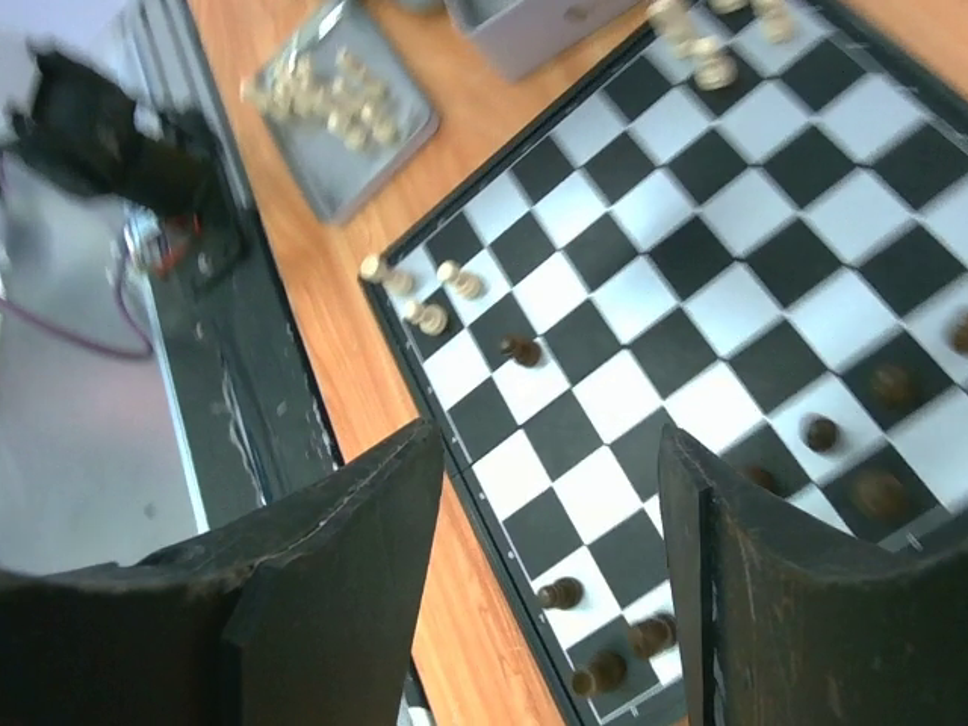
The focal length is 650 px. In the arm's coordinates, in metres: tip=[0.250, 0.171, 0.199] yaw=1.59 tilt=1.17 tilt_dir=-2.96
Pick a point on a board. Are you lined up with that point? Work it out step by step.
Board: at (741, 242)
Where the gripper would land if it went straight down: (696, 487)
Offset right in the image ~ 0.029 m
Offset up in the image ~ 0.118 m
Image right, in the arm's axes = (cos(yaw), sin(yaw)) = (cos(1.59), sin(1.59)) = (-0.019, 1.000)
Image up, in the arm's axes = (-sin(yaw), cos(yaw)) = (-1.000, -0.019)
Move = offset right * image right + offset up * image up = 0.029 * (-0.019, 1.000) + 0.118 * (-1.000, -0.019) = (-0.119, 0.027) m
Target = tip + move = (0.250, 0.171) + (-0.119, 0.027) = (0.131, 0.198) m
Distance to move = sqrt((-0.119)**2 + 0.027**2) = 0.122 m
Lined up (within 0.02 m)? 0.122 >= 0.02, so no
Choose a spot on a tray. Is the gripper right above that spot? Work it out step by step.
Tray: at (341, 174)
Where the gripper would land if it went straight down: (696, 487)
Offset right in the image ~ -0.263 m
Offset up in the image ~ 0.241 m
Image right, in the arm's axes = (cos(yaw), sin(yaw)) = (cos(1.59), sin(1.59)) = (-0.019, 1.000)
Image up, in the arm's axes = (-sin(yaw), cos(yaw)) = (-1.000, -0.019)
Move = offset right * image right + offset up * image up = -0.263 * (-0.019, 1.000) + 0.241 * (-1.000, -0.019) = (-0.236, -0.268) m
Target = tip + move = (0.250, 0.171) + (-0.236, -0.268) = (0.014, -0.097) m
Distance to move = sqrt((-0.236)**2 + (-0.268)**2) = 0.357 m
Lined up (within 0.02 m)? 0.357 >= 0.02, so no
